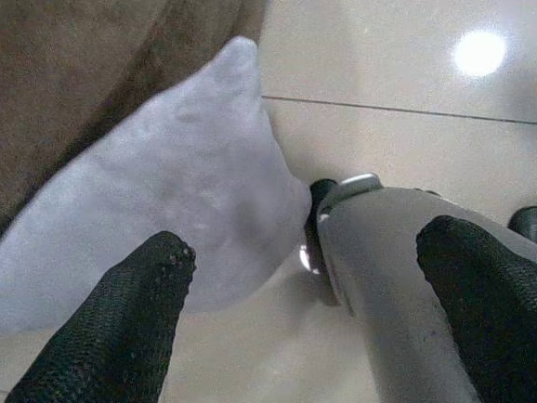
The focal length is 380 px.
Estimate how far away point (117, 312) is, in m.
0.068
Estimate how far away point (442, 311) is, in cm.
11.2
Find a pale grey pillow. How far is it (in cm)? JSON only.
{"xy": [155, 213], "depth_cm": 26.1}
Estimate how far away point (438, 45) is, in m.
0.603
